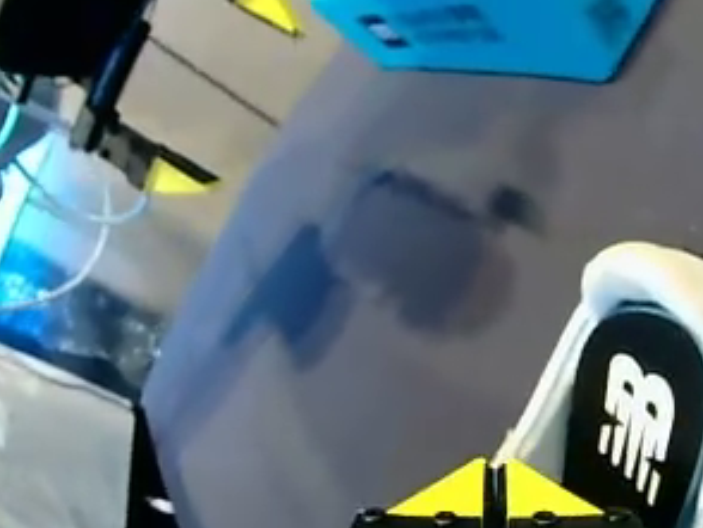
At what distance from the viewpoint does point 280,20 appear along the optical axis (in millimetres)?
219

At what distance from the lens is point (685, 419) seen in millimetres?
139

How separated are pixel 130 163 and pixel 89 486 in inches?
30.88

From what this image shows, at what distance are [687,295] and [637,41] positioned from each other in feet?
0.955

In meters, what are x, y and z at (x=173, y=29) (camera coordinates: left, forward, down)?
(0.660, 1.533, -0.779)

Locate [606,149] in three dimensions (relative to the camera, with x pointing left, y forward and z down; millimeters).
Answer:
(-169, 305, -81)

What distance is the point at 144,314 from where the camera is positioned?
6.632 feet

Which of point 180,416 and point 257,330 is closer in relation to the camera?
point 257,330

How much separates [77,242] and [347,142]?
1598 mm

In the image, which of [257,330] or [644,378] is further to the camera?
[257,330]

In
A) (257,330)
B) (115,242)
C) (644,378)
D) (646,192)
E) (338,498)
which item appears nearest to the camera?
(644,378)

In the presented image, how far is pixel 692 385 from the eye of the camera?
0.136 metres

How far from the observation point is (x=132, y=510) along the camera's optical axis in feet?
2.662

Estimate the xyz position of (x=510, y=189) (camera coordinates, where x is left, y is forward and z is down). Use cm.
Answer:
(-11.7, 35.9, -5.6)

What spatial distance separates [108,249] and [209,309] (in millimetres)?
1330

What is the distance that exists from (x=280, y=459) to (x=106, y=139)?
0.322 meters

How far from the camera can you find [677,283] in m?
0.130

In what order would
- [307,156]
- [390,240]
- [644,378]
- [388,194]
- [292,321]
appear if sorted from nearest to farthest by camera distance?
[644,378] → [390,240] → [388,194] → [292,321] → [307,156]

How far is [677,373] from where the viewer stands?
142 millimetres

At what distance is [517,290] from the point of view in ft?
1.035

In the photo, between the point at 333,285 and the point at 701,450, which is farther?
the point at 333,285

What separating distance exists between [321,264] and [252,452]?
0.686ft

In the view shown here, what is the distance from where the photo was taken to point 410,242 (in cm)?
42.6
